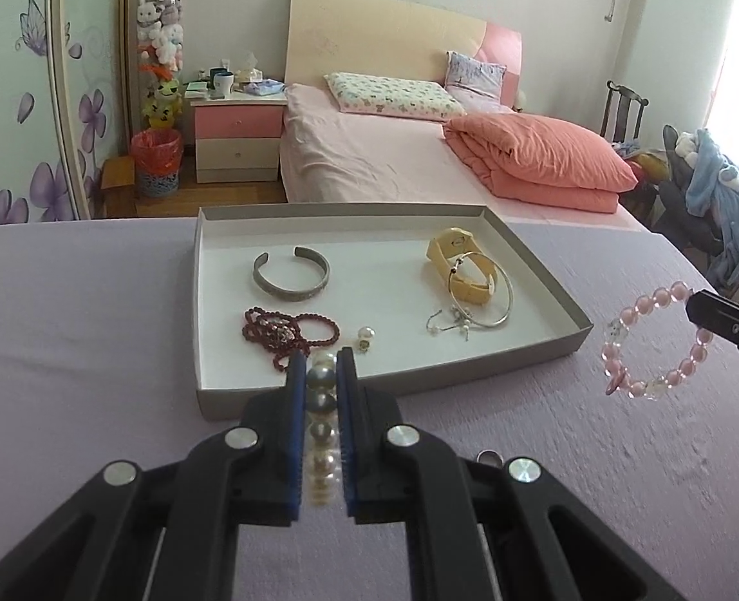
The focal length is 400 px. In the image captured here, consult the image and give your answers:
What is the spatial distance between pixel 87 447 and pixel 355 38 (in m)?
2.198

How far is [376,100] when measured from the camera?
1.653 meters

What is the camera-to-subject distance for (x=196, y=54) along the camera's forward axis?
5.395 feet

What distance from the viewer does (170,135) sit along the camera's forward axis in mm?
1651

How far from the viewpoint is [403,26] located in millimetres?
1811

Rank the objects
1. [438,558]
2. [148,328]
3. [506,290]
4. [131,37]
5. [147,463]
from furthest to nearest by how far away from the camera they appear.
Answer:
[131,37], [506,290], [148,328], [147,463], [438,558]

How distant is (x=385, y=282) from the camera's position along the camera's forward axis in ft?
1.189

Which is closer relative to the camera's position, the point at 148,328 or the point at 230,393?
the point at 230,393

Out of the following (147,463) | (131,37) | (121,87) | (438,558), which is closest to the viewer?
(438,558)

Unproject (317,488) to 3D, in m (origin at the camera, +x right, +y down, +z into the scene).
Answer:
(-0.014, 0.057, 0.110)

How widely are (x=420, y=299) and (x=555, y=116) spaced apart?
2.941m

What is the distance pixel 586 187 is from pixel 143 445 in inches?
61.16

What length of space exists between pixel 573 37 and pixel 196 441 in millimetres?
3190

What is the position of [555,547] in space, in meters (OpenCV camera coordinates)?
(0.031, 0.040, 0.049)

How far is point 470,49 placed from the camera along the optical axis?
78.45 inches

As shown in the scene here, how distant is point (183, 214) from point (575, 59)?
286.4cm

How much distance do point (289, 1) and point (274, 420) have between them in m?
2.222

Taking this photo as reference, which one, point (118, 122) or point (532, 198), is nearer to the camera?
point (532, 198)

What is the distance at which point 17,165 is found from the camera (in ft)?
2.414

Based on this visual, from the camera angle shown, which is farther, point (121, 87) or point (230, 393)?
point (121, 87)

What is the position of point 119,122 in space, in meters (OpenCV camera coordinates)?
(-1.273, -0.903, 1.585)

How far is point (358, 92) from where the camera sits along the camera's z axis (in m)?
1.658

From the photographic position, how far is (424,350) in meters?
0.311
